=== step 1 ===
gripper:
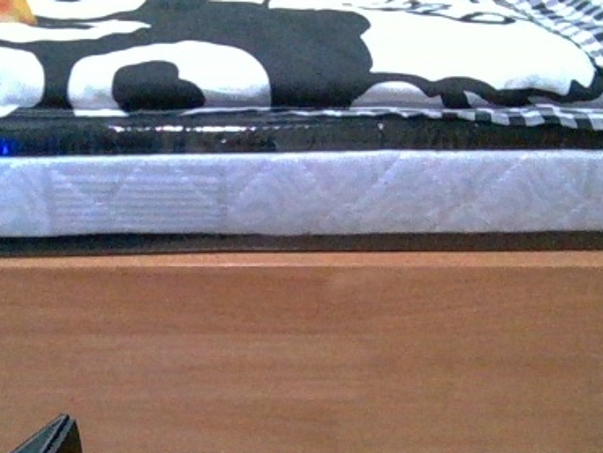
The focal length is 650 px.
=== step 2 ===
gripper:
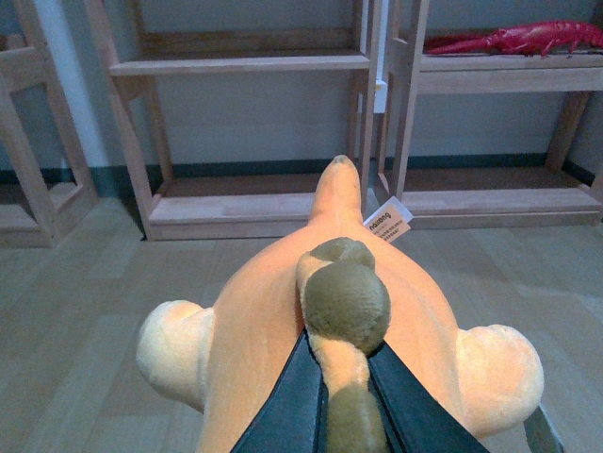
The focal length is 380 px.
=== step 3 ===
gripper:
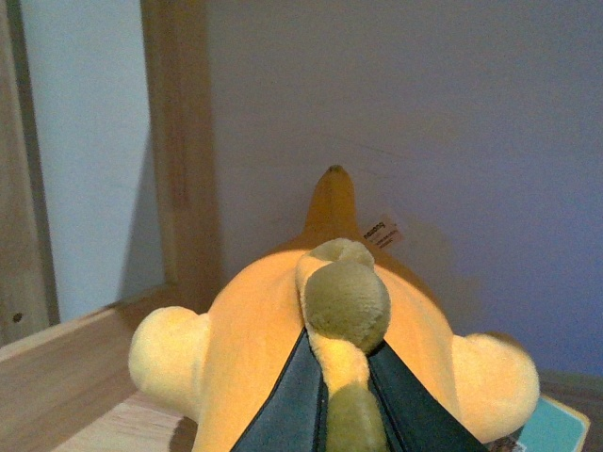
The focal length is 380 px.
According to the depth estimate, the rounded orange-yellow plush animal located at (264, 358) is 4.5 inches from the camera.
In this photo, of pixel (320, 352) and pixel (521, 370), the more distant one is pixel (521, 370).
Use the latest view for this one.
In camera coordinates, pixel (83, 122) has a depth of 19.4 inches.
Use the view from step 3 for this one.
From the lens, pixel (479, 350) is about 6.4 inches away.
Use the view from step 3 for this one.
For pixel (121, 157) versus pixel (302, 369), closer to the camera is pixel (302, 369).
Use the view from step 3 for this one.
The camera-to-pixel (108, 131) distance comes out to 19.0 inches.
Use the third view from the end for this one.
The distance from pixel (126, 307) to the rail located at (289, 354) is 4.3 inches.
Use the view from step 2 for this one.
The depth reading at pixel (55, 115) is 44.8 inches.
